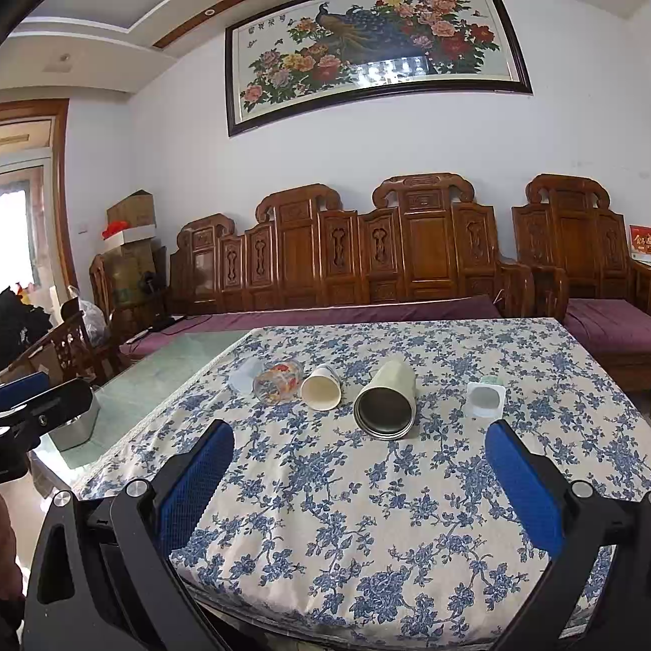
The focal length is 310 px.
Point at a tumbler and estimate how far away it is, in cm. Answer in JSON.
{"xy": [387, 401], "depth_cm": 46.4}
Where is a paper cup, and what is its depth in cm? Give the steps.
Location: (322, 387)
Edge pixels: (309, 375), (338, 404)
Apparent size = √((338 - 309)² + (404 - 375)²) = 41 px
True size ≈ 7.4 cm
Depth = focal length × true size / apparent size = 310 × 7.4 / 41 = 56.0 cm
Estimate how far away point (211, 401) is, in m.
0.605
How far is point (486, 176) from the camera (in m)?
1.350
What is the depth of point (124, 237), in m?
1.568
